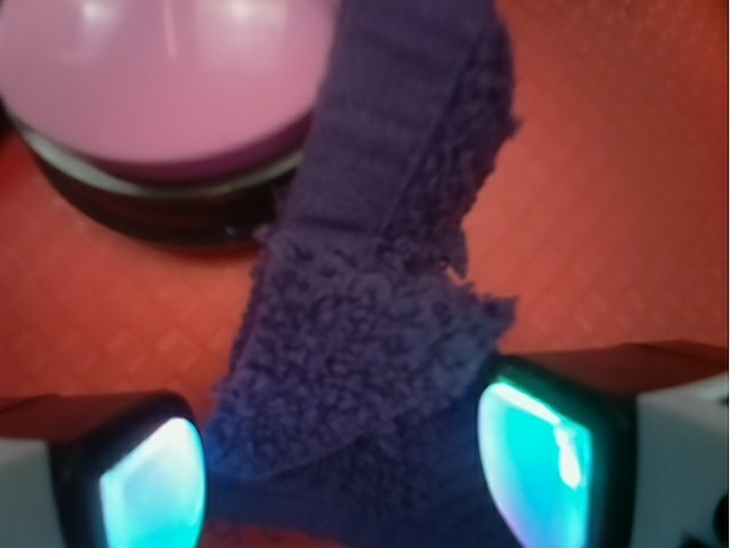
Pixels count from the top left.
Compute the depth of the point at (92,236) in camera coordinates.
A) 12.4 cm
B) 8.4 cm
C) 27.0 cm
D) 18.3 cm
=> B)
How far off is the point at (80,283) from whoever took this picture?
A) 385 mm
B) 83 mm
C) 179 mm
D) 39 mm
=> B)
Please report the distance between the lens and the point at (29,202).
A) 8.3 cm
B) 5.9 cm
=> A)
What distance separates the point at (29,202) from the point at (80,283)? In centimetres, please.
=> 2.4 cm.
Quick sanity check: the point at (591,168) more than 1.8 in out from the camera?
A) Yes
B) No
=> A)
